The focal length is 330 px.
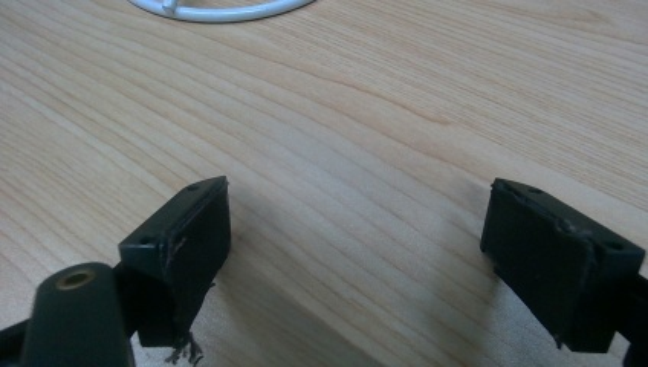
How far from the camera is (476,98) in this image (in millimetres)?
138

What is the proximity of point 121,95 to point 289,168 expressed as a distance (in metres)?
0.081

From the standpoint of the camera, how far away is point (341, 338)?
0.098 m

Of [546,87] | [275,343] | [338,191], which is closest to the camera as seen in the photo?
[275,343]

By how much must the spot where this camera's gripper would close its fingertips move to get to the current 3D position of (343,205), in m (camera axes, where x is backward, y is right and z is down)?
(-0.005, -0.002, -0.001)

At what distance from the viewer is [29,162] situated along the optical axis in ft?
0.405

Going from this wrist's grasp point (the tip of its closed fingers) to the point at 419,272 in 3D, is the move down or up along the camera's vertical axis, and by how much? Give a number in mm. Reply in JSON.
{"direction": "down", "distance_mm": 20}

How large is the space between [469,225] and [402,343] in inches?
1.79

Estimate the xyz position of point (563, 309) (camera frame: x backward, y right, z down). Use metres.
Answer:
(-0.065, 0.047, 0.025)

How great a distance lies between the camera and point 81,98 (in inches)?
5.48

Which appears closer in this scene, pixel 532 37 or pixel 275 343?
pixel 275 343

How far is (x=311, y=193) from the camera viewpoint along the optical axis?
0.391 ft

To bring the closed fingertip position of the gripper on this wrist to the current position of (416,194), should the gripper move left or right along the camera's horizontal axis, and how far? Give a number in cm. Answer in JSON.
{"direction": "right", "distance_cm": 2.5}

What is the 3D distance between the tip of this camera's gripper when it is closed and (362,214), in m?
0.006

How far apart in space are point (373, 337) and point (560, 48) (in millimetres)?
153

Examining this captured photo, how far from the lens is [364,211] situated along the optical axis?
116 millimetres

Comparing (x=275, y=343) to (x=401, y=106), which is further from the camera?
(x=401, y=106)

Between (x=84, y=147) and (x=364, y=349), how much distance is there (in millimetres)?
125

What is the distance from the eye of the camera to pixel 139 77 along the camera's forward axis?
144 mm

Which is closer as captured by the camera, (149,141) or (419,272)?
(419,272)

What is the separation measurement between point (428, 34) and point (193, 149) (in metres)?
0.119

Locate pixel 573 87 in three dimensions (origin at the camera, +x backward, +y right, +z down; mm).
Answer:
(-140, 107, -41)

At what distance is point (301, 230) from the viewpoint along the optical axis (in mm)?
113

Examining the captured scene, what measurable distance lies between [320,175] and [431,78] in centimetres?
6.7

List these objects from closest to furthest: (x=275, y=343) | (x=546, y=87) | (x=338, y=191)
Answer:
(x=275, y=343) → (x=338, y=191) → (x=546, y=87)

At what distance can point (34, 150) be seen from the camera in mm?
126

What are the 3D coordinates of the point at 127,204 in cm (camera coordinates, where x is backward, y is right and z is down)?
(-11.7, -6.9, 0.7)
